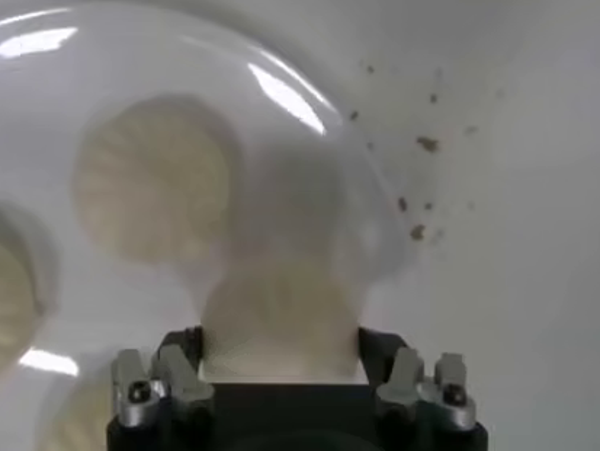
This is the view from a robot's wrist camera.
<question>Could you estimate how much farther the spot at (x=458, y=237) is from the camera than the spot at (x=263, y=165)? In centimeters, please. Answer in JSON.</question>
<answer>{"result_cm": 4.1}</answer>
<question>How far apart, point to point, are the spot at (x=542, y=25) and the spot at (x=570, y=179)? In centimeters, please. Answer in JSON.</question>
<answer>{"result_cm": 10.5}</answer>
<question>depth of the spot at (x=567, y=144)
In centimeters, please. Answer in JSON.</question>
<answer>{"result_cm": 33.7}</answer>
